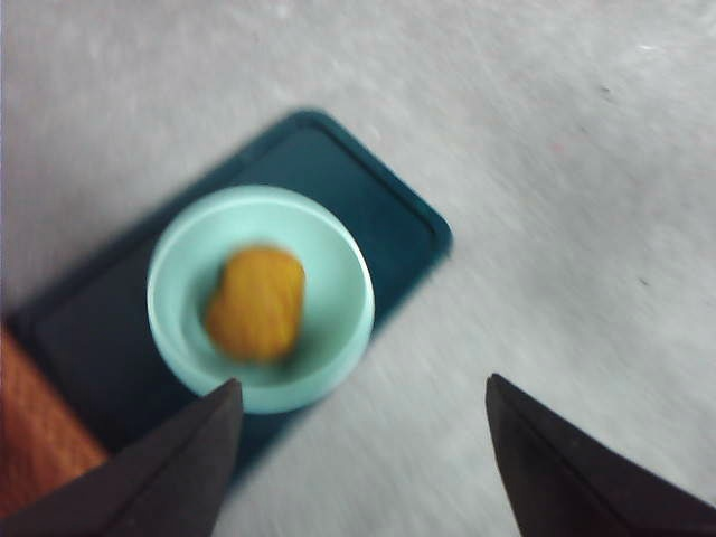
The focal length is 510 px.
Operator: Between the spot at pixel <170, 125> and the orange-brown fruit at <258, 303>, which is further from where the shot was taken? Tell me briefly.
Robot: The spot at pixel <170, 125> is deeper.
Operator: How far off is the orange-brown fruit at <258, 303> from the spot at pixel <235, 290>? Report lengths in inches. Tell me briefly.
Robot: About 0.6 inches, straight-line.
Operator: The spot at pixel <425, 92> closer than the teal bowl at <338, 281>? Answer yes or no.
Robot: No.
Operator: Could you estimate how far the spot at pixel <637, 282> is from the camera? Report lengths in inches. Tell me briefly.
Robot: Close to 16.0 inches.
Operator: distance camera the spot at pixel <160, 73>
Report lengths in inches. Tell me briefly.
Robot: I'd estimate 15.3 inches.
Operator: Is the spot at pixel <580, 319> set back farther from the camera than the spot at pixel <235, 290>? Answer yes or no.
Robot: Yes.
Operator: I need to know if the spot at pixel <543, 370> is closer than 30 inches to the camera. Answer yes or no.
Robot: Yes.
